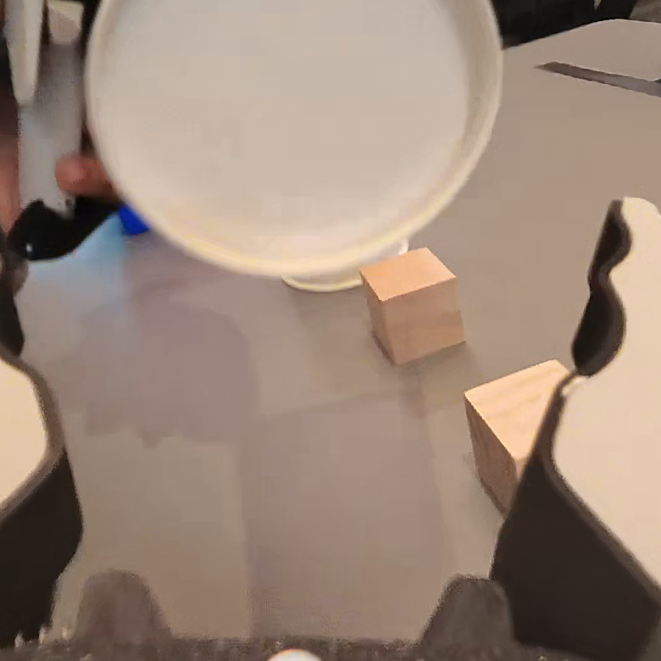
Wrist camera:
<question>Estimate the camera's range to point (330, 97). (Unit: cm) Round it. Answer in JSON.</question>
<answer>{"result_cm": 9}</answer>
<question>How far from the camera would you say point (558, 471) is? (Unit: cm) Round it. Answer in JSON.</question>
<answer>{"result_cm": 7}</answer>
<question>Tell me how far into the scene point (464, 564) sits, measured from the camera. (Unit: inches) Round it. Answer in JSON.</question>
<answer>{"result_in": 10}</answer>
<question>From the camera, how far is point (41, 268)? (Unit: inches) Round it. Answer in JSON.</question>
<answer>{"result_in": 22}</answer>
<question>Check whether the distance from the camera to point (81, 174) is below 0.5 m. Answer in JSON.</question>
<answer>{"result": true}</answer>
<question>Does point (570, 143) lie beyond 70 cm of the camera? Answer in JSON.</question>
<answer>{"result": false}</answer>
